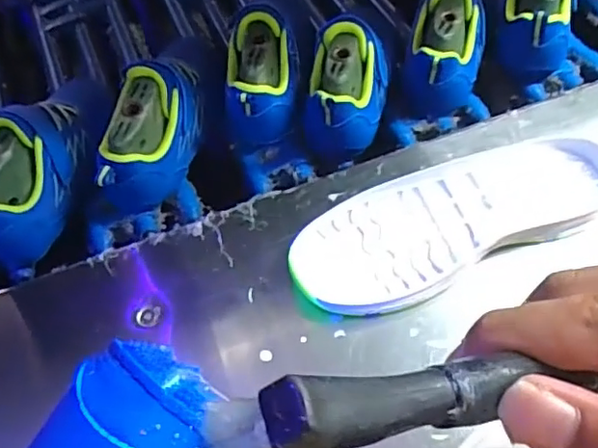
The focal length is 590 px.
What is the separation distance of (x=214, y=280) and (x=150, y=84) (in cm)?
16.6

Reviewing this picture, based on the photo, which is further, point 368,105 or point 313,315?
point 368,105

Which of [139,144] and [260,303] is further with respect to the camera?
[139,144]

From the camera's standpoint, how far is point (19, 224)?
441mm

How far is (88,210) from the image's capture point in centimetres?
49.5

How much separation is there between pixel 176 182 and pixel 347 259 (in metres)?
0.171

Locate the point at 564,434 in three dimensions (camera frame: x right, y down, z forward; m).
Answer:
(0.063, 0.050, 0.141)

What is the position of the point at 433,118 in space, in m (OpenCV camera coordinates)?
(0.122, -0.096, 0.534)

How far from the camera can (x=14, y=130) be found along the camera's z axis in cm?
43.7

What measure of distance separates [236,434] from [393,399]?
0.113 ft

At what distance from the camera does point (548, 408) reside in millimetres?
142

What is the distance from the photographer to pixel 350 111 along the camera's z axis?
475 millimetres

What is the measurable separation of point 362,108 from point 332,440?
397 mm

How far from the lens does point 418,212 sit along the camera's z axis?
429mm

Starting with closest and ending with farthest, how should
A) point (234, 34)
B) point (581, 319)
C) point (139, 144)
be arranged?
1. point (581, 319)
2. point (139, 144)
3. point (234, 34)

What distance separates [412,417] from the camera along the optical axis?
0.131 metres

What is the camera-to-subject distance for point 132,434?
0.120 m

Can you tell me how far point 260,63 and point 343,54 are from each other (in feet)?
0.223

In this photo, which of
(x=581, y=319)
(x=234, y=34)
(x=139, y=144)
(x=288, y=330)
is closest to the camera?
(x=581, y=319)

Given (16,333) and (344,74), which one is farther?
(344,74)

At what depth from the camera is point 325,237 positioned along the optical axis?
421 millimetres

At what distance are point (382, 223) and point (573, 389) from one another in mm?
286

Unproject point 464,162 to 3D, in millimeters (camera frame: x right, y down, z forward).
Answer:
(125, -47, 444)
